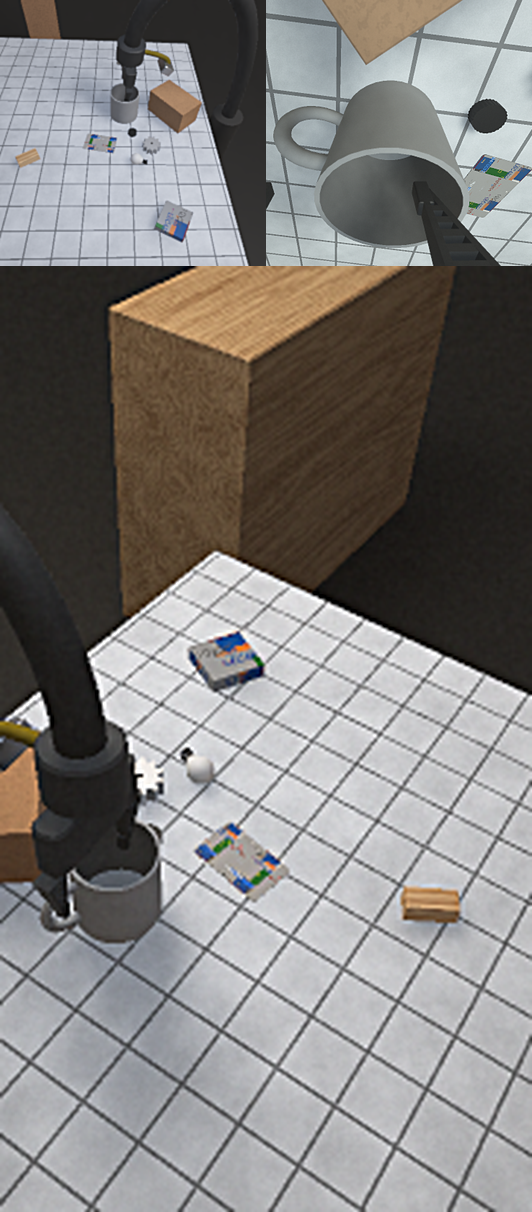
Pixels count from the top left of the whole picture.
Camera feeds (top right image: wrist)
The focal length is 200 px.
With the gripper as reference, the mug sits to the right.
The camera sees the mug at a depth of 7.0 in.
